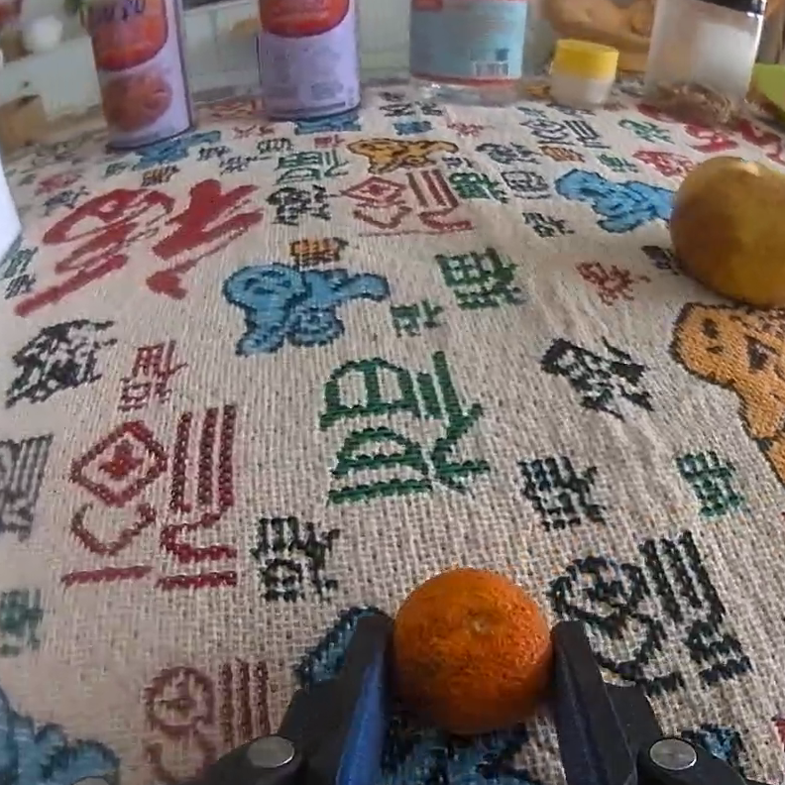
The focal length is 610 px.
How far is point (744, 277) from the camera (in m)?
0.202
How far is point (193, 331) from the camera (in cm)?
19.2
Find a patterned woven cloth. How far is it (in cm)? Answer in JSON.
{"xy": [266, 377], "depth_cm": 17.9}
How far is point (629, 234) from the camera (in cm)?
24.7
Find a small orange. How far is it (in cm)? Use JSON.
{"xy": [470, 640], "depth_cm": 10.4}
